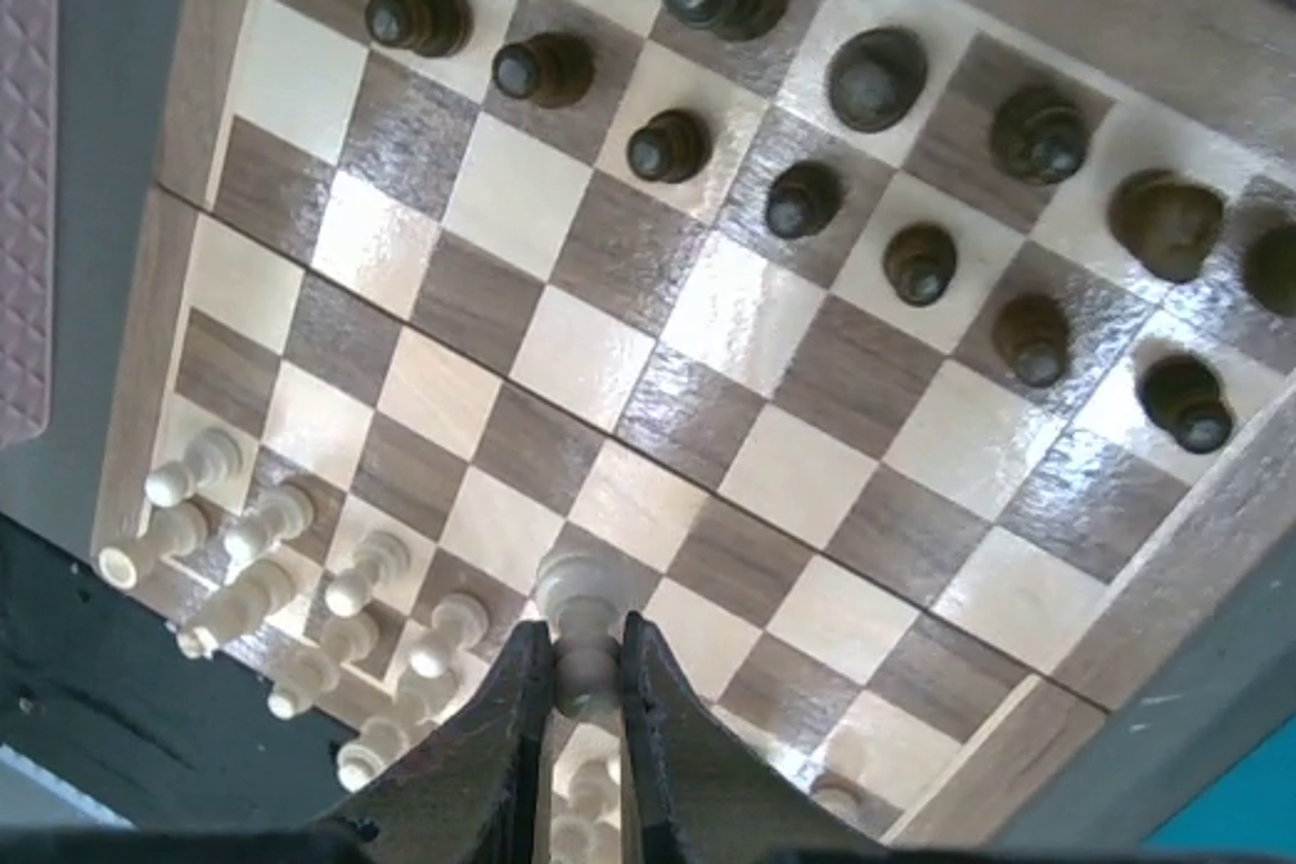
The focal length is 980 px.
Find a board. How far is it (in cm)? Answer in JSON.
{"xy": [505, 348], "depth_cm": 25.0}
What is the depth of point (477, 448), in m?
0.265
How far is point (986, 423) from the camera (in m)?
0.223
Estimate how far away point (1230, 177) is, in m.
0.190
